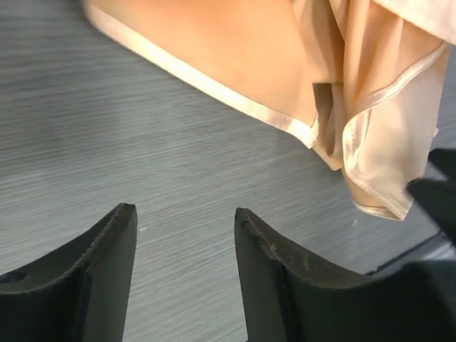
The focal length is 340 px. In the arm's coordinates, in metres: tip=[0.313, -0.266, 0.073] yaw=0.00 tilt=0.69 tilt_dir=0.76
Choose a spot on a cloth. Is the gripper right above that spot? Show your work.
Cloth: at (337, 63)
Going straight down, the gripper lands at: (129, 164)
Offset right in the picture: about 0.132 m
Offset up in the picture: about 0.052 m
Picture right, in the arm's axes = (cos(yaw), sin(yaw)) = (cos(0.00), sin(0.00)) = (1.000, 0.000)
Picture up, in the arm's axes = (-sin(yaw), cos(yaw)) = (0.000, 1.000)
Move = offset right * picture right + offset up * picture up = 0.132 * (1.000, 0.000) + 0.052 * (0.000, 1.000) = (0.132, 0.052) m
New position = tip + move = (0.313, -0.266) + (0.132, 0.052) = (0.445, -0.214) m
Length of the move = sqrt(0.132^2 + 0.052^2) = 0.142 m
Lined up (within 0.02 m)? 0.142 >= 0.02, so no
